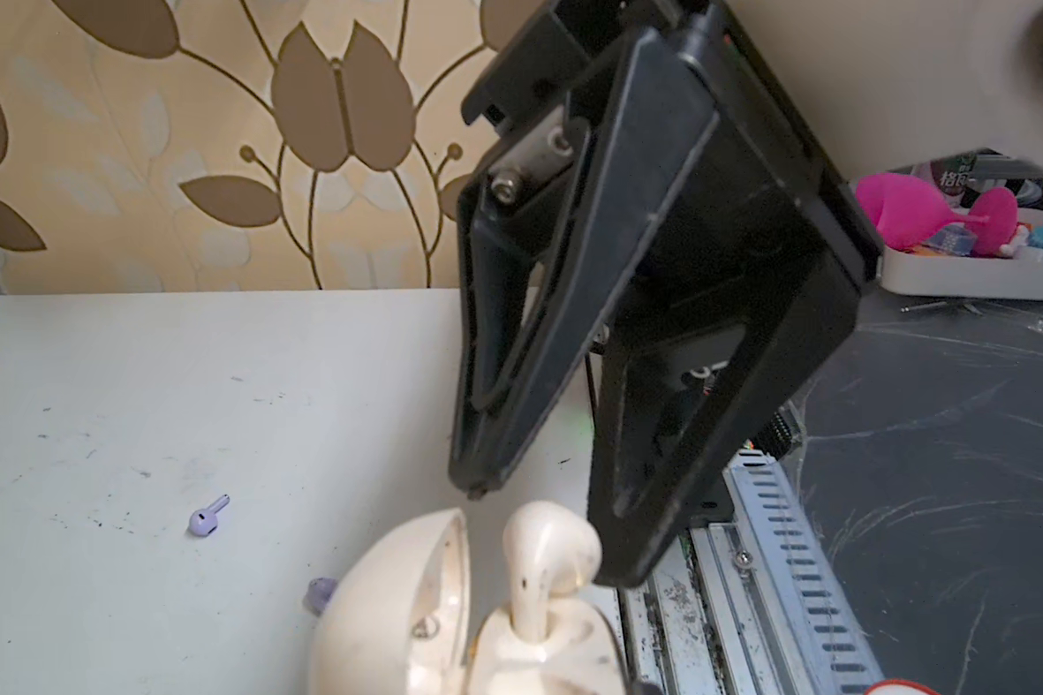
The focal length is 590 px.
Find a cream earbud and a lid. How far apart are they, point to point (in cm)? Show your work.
Cream earbud: pixel (554, 552), depth ≈ 9.8 cm
Lid: pixel (395, 622), depth ≈ 6.6 cm
Offset in the image plane ≈ 1.8 cm
Depth offset = 9.8 − 6.6 = 3.2 cm
Straight-line distance = √(offset in the image plane² + depth offset²) = √(1.8² + 3.2²) = 3.7 cm
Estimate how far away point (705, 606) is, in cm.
34.5
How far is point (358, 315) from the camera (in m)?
0.621
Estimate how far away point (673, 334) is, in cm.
15.4
